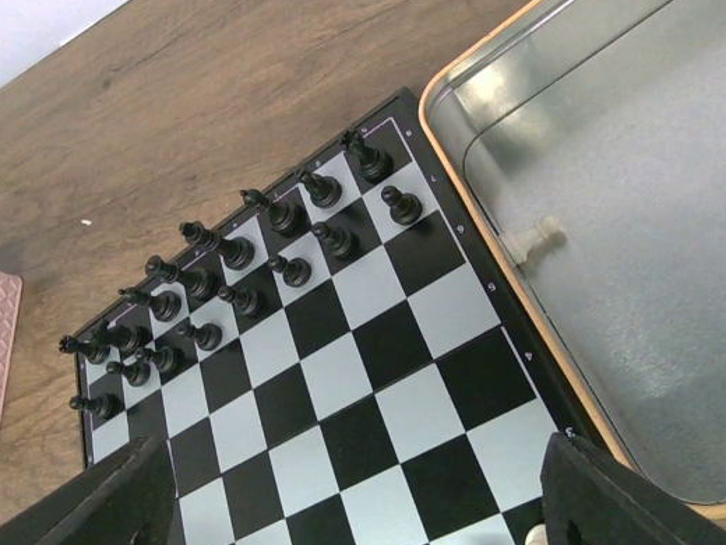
Now find how far pixel (676, 376) is from pixel (314, 2). (Unit: m)

roughly 0.323 m

Is pixel (314, 2) further back in the scene than pixel (143, 460)?

yes

How far away does pixel (395, 41) sit from the point where this was shot? (Unit: m)

roughly 0.326 m

depth check: pixel (545, 108) vs pixel (186, 180), which is farther

pixel (186, 180)

Give the depth of pixel (676, 376) relative to the camera. (Unit: m)

roughly 0.199 m

What distance separates pixel (464, 454) from the camera? (Unit: m)

roughly 0.216 m

